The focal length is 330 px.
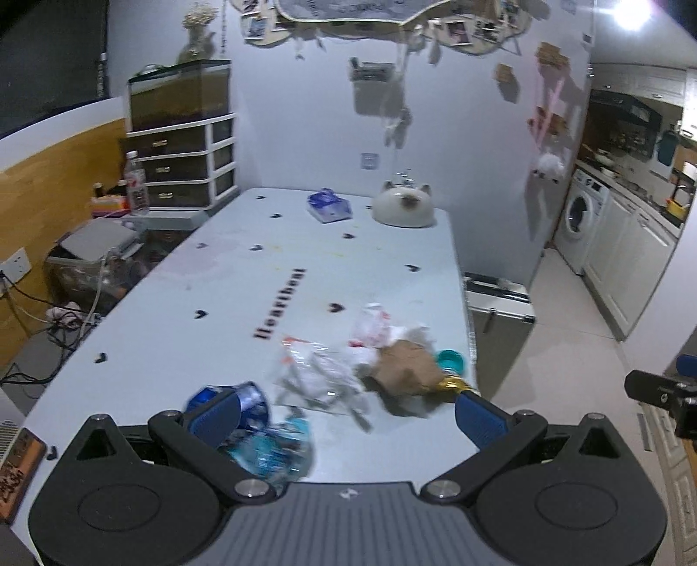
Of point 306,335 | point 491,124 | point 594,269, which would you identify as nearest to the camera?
point 306,335

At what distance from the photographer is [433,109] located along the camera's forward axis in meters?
0.813

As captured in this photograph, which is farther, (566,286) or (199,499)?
(566,286)

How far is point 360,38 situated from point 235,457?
1072 millimetres

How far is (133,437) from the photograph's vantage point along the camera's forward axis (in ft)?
0.264

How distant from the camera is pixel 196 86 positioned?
68.6cm

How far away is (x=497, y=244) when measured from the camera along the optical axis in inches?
41.18

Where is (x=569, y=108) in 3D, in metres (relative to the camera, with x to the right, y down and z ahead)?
(0.693, -0.655, 0.677)

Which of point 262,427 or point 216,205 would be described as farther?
point 216,205

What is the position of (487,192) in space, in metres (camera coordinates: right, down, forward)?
(0.459, -0.412, 0.939)

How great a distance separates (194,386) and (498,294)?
0.965 m

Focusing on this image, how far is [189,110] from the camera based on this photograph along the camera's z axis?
733 mm

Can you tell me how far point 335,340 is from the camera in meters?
0.532

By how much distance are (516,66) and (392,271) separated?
765 millimetres

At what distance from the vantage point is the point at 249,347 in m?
0.506

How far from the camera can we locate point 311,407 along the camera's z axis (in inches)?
16.96

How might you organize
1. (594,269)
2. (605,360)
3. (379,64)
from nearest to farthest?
(379,64), (605,360), (594,269)

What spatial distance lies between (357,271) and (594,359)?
5.735 feet

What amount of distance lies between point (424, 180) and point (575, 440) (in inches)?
40.75

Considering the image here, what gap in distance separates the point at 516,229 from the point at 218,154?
103.2 centimetres

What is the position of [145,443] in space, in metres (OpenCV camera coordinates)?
(-0.063, 0.039, 0.081)

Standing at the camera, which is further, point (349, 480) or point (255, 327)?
point (255, 327)

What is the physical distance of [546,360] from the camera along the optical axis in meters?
1.540
